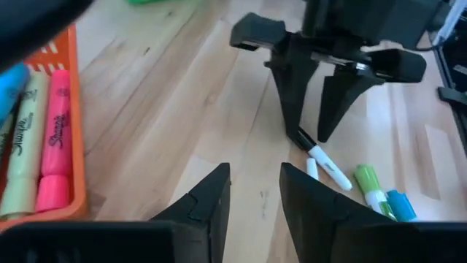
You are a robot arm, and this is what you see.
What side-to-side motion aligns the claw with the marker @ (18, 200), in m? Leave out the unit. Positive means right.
-0.145
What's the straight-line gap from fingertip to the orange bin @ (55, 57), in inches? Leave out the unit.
7.8
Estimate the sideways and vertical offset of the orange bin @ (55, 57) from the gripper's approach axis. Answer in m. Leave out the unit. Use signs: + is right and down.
-0.159, -0.049
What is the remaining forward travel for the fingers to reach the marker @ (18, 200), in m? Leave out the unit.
0.026
